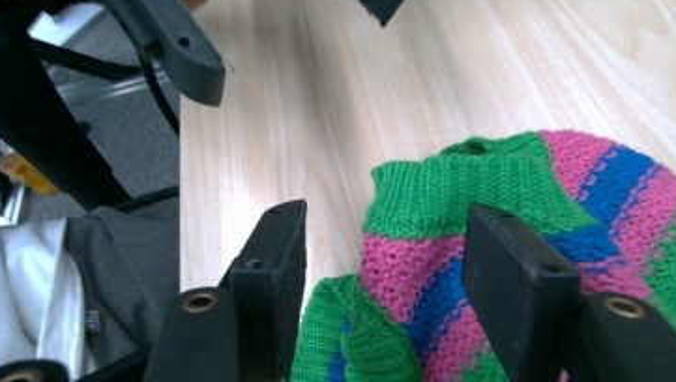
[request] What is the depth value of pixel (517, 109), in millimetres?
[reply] 198 millimetres
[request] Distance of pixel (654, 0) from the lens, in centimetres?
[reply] 21.3 centimetres
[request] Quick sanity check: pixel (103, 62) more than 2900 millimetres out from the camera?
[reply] no
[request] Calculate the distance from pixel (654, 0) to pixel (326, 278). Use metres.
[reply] 0.224 metres
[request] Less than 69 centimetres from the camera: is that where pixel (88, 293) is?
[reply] yes
